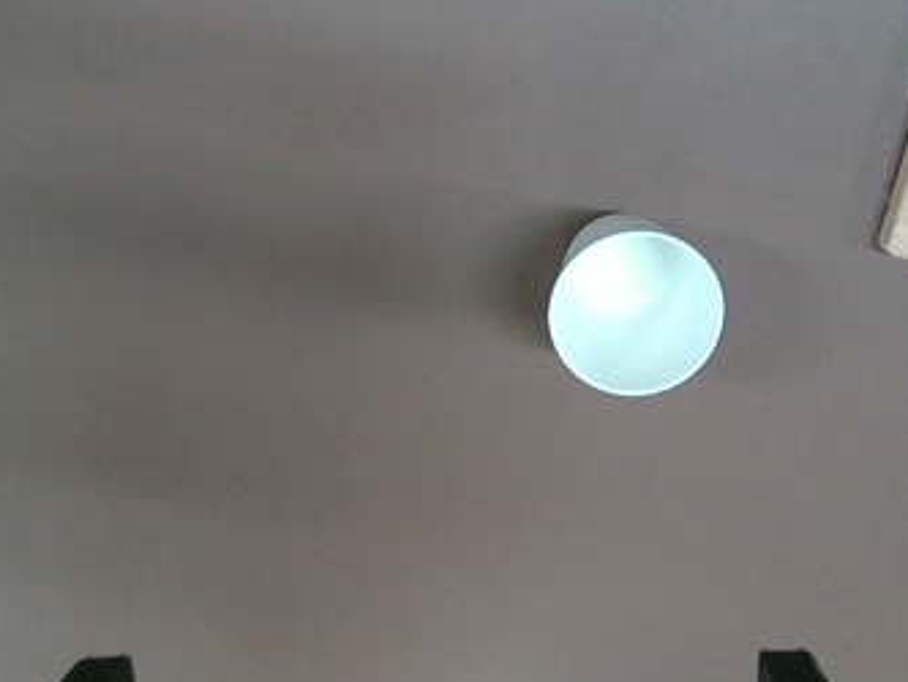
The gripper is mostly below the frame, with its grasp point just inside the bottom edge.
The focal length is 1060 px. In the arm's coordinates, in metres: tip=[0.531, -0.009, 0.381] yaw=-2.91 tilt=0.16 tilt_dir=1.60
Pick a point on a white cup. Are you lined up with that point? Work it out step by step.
White cup: at (633, 315)
Spot straight below the gripper: (510, 199)
Gap right in the image ≈ 0.063 m
Gap up in the image ≈ -0.057 m
Image right, in the arm's axes = (cos(yaw), sin(yaw)) = (cos(-2.91), sin(-2.91)) = (-0.973, -0.230)
Image up, in the arm's axes = (-sin(yaw), cos(yaw)) = (0.230, -0.973)
Move = gap right * image right + gap up * image up = 0.063 * (-0.973, -0.230) + (-0.057) * (0.230, -0.973) = (-0.074, 0.041) m
Target = tip + move = (0.531, -0.009) + (-0.074, 0.041) = (0.457, 0.032) m
Distance to move = sqrt((-0.074)^2 + 0.041^2) = 0.085 m
Lined up (within 0.02 m)? 0.085 >= 0.02, so no
